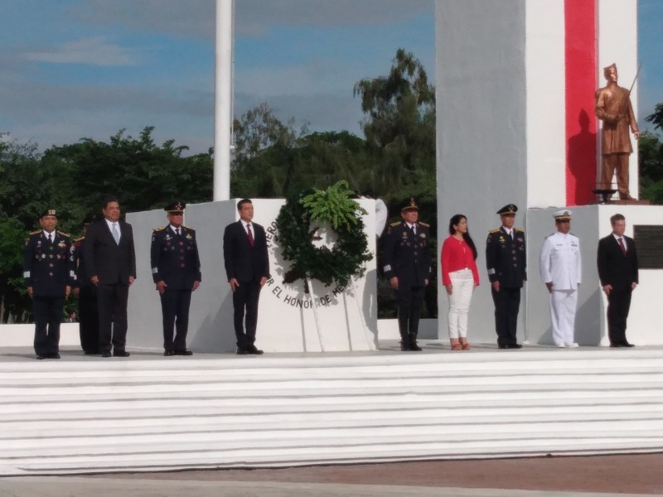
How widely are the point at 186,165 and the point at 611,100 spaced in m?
29.0

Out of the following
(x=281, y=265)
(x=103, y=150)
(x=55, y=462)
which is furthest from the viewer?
(x=103, y=150)

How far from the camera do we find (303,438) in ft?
36.6

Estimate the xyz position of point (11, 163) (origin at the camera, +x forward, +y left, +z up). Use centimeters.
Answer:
(4597, 1191, 316)

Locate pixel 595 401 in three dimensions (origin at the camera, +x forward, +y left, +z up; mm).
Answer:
(12273, -2622, -1519)

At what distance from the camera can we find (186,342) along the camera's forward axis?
50.6 feet

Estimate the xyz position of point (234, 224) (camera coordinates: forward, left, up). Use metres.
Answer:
(13.49, 1.06, 0.27)

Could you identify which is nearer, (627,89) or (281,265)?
(281,265)

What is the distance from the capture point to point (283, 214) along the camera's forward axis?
47.0 ft

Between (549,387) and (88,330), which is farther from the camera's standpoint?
(88,330)

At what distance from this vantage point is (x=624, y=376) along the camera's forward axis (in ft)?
41.3

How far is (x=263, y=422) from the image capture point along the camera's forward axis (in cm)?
1113

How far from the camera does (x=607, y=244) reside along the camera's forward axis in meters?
14.9

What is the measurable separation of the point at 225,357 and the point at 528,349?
12.9 feet

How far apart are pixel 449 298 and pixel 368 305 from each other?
1.06m

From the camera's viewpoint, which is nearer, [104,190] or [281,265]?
[281,265]

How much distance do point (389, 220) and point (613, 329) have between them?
24498mm

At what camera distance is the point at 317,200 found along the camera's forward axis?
14305 millimetres

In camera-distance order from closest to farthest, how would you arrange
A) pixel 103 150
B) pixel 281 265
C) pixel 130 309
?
pixel 281 265, pixel 130 309, pixel 103 150

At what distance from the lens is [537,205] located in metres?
17.4

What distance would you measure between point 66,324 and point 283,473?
34.7 feet

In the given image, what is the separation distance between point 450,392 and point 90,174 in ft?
113

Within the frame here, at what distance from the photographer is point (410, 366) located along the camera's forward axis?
11875mm
